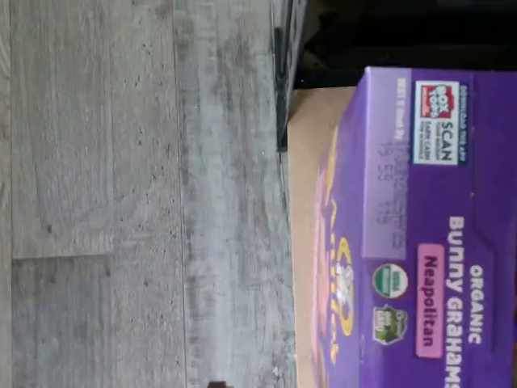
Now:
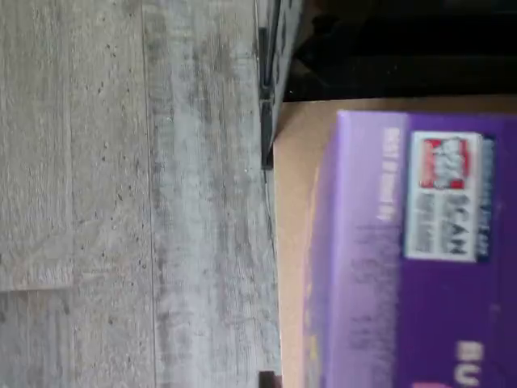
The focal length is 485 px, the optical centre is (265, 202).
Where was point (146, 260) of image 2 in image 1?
[176, 230]
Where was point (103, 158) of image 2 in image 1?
[140, 142]
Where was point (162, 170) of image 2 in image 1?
[190, 152]
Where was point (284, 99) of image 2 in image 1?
[296, 85]
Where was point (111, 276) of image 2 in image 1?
[147, 244]
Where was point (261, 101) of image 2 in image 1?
[276, 92]
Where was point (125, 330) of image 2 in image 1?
[158, 290]
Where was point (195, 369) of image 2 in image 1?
[219, 324]
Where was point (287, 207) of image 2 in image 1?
[300, 178]
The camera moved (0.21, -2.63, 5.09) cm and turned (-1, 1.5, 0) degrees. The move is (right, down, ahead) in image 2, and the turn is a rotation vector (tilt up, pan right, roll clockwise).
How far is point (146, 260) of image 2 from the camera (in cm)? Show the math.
Match in image 1: (176, 230)
Lens distortion: small
Without the rotation = (176, 230) rotated by (1, -1.5, 0) degrees = (163, 222)
Disparity in y = 222 − 260 = -38 px
Pixels from centre = 222 − 202 = 20 px
Depth = (focal length × move down − pixels from centre × move ahead) / disparity = (485 × (-2.63) − 20 × 5.09) / (-38) = (-1275.55 − 101.8) / (-38) = -1377.35 / (-38) = 36.2 cm
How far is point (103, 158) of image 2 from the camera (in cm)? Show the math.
Match in image 1: (140, 142)
Lens distortion: small
Without the rotation = (140, 142) rotated by (1, -1.5, 0) degrees = (126, 133)
Disparity in y = 133 − 158 = -25 px
Pixels from centre = 133 − 202 = -69 px
Depth = (focal length × move down − pixels from centre × move ahead) / disparity = (485 × (-2.63) − (-69) × 5.09) / (-25) = (-1275.55 − (-351.21)) / (-25) = -924.34 / (-25) = 37.0 cm
